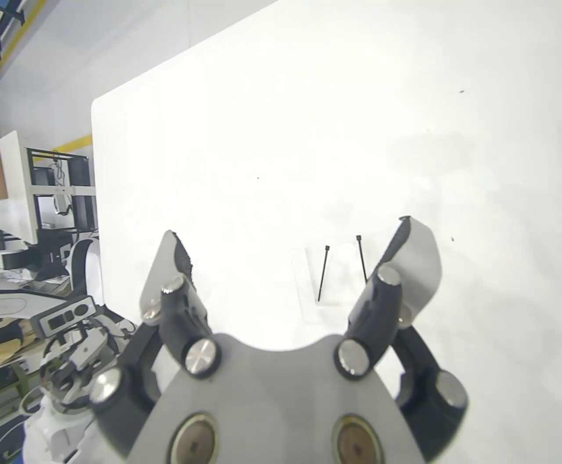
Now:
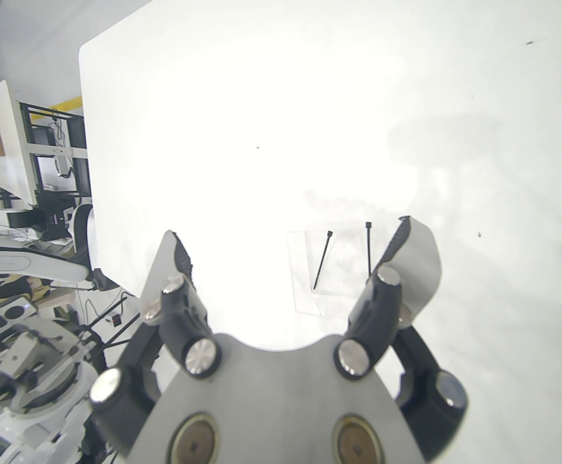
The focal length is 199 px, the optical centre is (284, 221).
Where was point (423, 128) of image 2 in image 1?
[394, 155]
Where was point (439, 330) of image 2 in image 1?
[434, 327]
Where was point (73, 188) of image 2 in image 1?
[71, 224]
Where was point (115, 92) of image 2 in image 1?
[126, 136]
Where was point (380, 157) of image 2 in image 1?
[363, 179]
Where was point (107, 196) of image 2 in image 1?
[115, 229]
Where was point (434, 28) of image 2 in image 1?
[392, 81]
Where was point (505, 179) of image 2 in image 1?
[465, 191]
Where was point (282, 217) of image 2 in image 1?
[284, 237]
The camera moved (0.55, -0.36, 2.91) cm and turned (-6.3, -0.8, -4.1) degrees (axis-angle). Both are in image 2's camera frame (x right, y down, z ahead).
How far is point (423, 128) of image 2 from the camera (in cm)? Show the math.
Same point in image 1: (394, 155)
Lens distortion: small
Corrected for the turn = (394, 155) rotated by (6.3, 0.8, 4.1) degrees = (408, 138)
Parallax in x = 408 − 423 = -15 px
Pixels from centre = 408 − 284 = 124 px
Depth = (focal length × move right − pixels from centre × move ahead) ÷ parallax = (199 × 0.55 − 124 × 2.91) ÷ (-15) = (109.45 − 360.84) ÷ (-15) = -251.39 ÷ (-15) = 16.8 cm
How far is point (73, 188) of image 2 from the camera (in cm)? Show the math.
Same point in image 1: (71, 224)
Lens distortion: too large to triangulate
Depth by eye ≈ 214.5 cm
